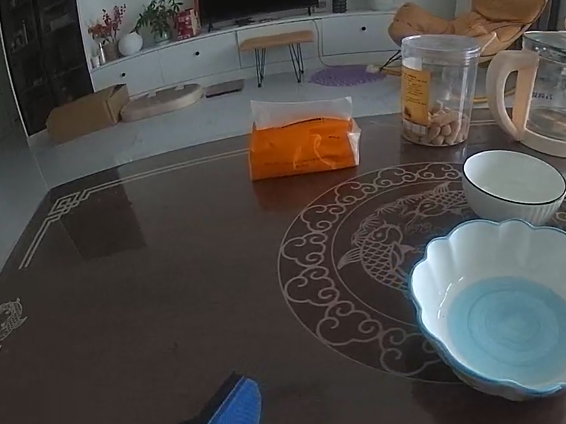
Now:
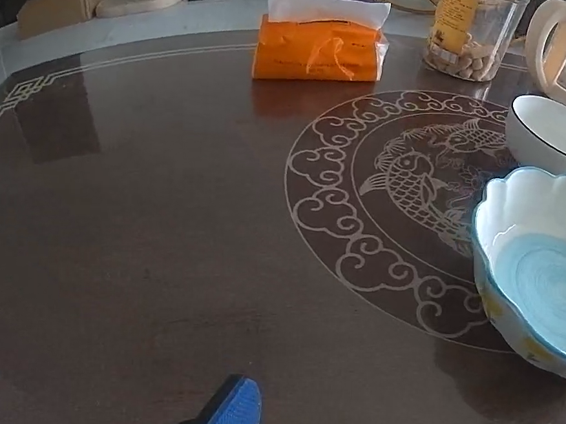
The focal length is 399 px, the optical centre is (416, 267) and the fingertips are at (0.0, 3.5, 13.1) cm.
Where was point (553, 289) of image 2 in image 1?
[502, 324]
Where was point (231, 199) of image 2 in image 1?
[237, 284]
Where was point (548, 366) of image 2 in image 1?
[491, 391]
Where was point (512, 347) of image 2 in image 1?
[460, 379]
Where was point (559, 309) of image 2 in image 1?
[507, 341]
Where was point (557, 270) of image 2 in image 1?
[509, 307]
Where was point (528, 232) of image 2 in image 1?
[482, 278]
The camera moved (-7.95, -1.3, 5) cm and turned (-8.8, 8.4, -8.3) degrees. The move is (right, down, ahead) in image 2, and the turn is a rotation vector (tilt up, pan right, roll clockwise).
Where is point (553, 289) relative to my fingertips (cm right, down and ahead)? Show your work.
Match in image 1: (502, 324)
Lens distortion: small
Without the rotation = (502, 324) rotated by (8.8, -8.4, 8.3) degrees = (437, 269)
Parallax in x = 437 - 553 = -116 px
Pixels from centre = 437 - 416 = 21 px
Depth = (focal length * move right - pixels from centre * move ahead) / parallax = (399 * (-7.95) - 21 * 5) / (-116) = (-3172.05 - 105) / (-116) = -3277.05 / (-116) = 28.3 cm
Right of the camera ≈ 10.1 cm
Down from the camera ≈ 1.6 cm
Offset = (right, down, depth) - fingertips = (10.1, 1.6, 28.3) - (0.0, 3.5, 13.1) = (10.1, -1.9, 15.2) cm
Would closing now pinch that exact spot? no
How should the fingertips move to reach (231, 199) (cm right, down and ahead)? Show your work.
Match in image 1: (237, 284)
Lens distortion: noticeable, but triangulation still works here
Without the rotation = (237, 284) rotated by (8.8, -8.4, 8.3) degrees = (163, 188)
Parallax in x = 163 - 231 = -68 px
Pixels from centre = 163 - 416 = -253 px
Depth = (focal length * move right - pixels from centre * move ahead) / parallax = (399 * (-7.95) - (-253) * 5) / (-68) = (-3172.05 - (-1265)) / (-68) = -1907.05 / (-68) = 28.0 cm
Right of the camera ≈ -14.2 cm
Down from the camera ≈ -5.3 cm
Offset = (right, down, depth) - fingertips = (-14.2, -5.3, 28.0) - (0.0, 3.5, 13.1) = (-14.2, -8.8, 14.9) cm
Would closing now pinch that exact spot? no
